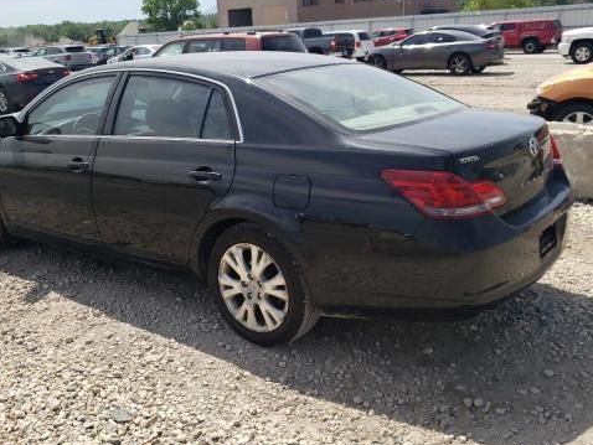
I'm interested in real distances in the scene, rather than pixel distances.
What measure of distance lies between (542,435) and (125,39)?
57.7 metres

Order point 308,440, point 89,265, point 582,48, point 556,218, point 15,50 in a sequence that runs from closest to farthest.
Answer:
1. point 308,440
2. point 556,218
3. point 89,265
4. point 582,48
5. point 15,50

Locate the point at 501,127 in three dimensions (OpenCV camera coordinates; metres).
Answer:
(1.13, -0.53, 3.86)

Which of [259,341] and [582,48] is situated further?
[582,48]

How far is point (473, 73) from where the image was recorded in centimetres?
2262

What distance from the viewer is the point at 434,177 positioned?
329 cm

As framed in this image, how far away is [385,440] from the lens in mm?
3254

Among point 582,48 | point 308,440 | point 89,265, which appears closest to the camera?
point 308,440

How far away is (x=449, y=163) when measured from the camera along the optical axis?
10.8 feet

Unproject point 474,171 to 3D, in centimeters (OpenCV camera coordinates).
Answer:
(85, -24, 336)

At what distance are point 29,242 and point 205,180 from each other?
2.77m

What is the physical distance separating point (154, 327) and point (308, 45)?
81.5 ft

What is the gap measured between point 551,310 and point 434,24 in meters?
48.1

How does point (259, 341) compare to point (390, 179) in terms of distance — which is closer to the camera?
point (390, 179)

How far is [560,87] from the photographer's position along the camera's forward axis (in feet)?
26.2

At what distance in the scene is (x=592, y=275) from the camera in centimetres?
494

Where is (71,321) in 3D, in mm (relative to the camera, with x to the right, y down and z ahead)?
(-1484, 654, 4582)

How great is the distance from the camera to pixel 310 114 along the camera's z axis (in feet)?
12.4

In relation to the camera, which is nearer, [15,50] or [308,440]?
[308,440]

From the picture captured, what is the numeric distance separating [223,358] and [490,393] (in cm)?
146

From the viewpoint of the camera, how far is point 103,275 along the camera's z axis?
5.32m

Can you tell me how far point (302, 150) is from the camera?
3.66 meters

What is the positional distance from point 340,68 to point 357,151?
1.33m
